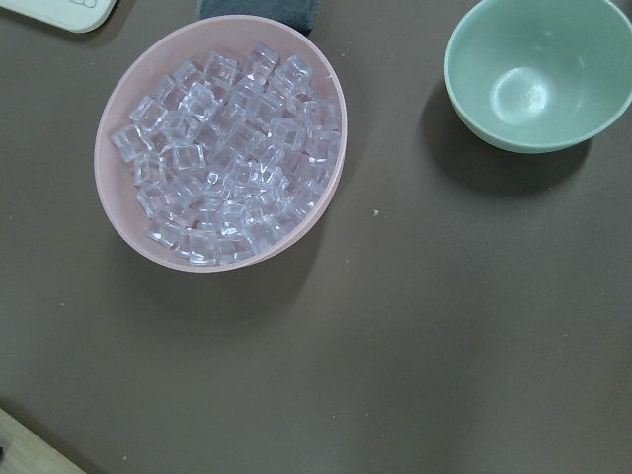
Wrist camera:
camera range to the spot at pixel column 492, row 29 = 36.5 cm
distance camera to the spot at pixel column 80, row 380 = 42.4 cm
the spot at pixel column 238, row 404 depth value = 38.7 cm
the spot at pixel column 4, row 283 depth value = 46.4 cm
